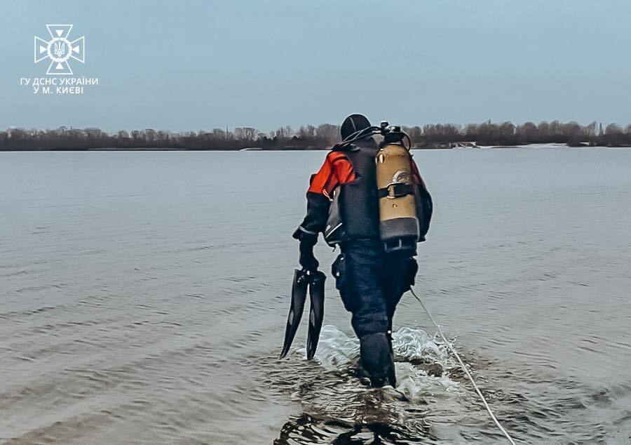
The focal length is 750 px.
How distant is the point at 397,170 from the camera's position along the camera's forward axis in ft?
19.3

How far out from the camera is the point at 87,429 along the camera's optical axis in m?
5.67

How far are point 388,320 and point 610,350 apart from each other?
290 centimetres

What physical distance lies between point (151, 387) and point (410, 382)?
228 cm

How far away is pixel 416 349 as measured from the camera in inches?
296

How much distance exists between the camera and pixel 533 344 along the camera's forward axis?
7.95 metres

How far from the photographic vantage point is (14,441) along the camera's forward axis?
540 centimetres

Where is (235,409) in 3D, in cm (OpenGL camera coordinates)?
(-65, -153, -609)

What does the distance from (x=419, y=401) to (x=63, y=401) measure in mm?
2957

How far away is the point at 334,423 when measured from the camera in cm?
562

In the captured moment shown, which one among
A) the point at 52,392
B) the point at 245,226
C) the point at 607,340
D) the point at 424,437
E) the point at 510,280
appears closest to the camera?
the point at 424,437

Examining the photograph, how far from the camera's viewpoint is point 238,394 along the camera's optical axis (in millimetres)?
6418

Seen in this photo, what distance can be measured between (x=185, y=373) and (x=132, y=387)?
56cm

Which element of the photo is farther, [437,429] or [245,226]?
[245,226]

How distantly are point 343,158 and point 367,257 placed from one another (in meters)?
0.82

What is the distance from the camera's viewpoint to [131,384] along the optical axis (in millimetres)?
6680

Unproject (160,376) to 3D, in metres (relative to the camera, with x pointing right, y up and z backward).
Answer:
(-1.44, -1.42, -6.91)

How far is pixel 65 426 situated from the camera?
5.70 meters

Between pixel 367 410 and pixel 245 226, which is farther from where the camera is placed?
pixel 245 226

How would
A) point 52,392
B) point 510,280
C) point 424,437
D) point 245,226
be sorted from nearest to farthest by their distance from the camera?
point 424,437 → point 52,392 → point 510,280 → point 245,226

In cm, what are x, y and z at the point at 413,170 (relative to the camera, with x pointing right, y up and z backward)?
(79, 42, -601)

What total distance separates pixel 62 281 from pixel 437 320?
5.72m
